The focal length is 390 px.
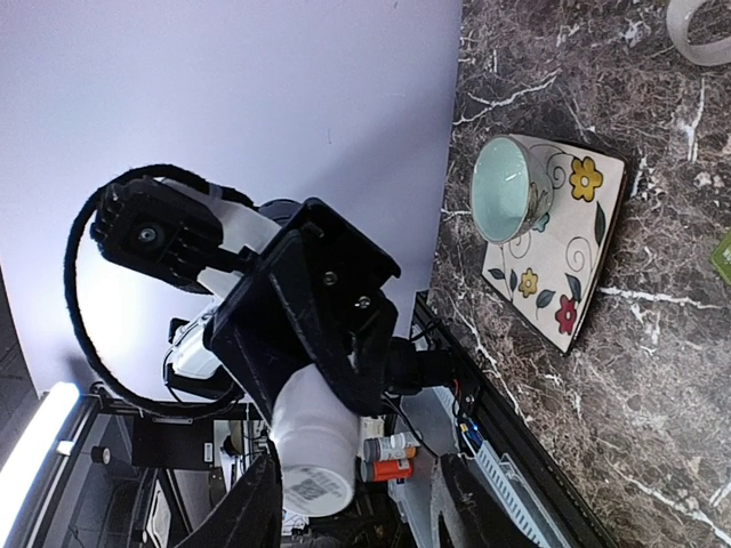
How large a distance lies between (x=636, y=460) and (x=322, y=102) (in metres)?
0.688

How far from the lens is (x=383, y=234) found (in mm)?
759

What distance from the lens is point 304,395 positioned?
4.98 inches

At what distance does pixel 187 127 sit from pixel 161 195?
574 millimetres

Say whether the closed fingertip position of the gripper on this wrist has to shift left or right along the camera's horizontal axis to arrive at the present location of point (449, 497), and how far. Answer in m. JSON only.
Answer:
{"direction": "right", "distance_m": 0.021}

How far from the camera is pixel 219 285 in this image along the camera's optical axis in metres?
0.200

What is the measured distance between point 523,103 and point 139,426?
3.575ft

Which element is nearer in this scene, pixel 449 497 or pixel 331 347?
pixel 449 497

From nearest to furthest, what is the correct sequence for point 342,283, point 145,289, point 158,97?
point 342,283
point 158,97
point 145,289

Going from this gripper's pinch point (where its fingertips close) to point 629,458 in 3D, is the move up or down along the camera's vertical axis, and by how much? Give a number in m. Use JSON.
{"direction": "down", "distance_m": 0.117}

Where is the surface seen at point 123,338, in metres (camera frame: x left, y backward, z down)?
(0.490, -0.726, 0.135)

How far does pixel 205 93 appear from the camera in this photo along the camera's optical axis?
1.981 feet

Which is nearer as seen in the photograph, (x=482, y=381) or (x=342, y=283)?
(x=342, y=283)

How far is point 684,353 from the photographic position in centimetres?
23.2

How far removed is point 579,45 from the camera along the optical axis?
0.330 m

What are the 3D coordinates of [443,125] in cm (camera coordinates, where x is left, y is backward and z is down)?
(-17.0, -69.8, -28.6)

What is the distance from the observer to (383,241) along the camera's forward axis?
76.6 cm

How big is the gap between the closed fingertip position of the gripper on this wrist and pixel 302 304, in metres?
0.075

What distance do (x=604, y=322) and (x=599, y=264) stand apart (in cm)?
5.9

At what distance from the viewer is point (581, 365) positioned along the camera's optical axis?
1.158ft

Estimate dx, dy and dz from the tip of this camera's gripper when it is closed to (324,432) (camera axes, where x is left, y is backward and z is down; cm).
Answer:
(0.9, -1.8, -0.4)

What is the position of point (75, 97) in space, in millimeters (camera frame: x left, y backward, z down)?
(516, -547, -328)

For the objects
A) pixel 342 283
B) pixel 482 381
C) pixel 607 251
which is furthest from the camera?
pixel 482 381

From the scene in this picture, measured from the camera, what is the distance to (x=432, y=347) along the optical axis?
71.0cm

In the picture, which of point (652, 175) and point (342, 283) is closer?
point (342, 283)

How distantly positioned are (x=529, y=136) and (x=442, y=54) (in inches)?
12.74

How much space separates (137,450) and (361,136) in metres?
0.936
